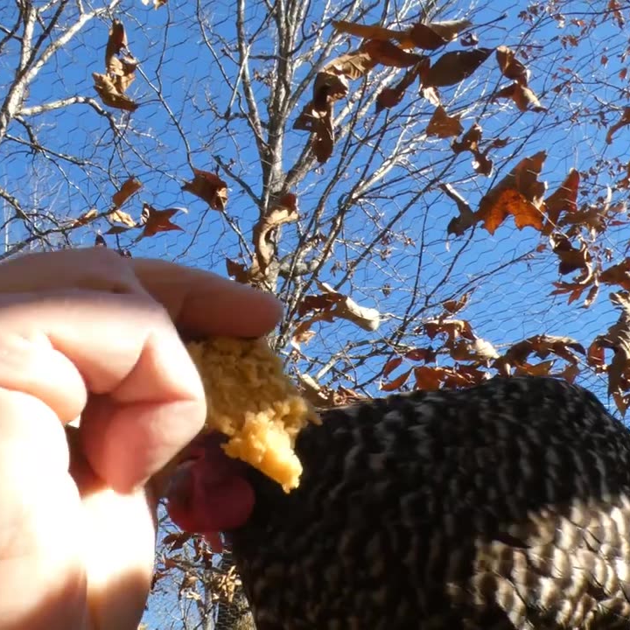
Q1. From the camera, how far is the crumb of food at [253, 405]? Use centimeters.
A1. about 23.1 centimeters

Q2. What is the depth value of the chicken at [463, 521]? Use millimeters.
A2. about 336 millimeters

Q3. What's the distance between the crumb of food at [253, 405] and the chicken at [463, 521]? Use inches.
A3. about 5.6 inches

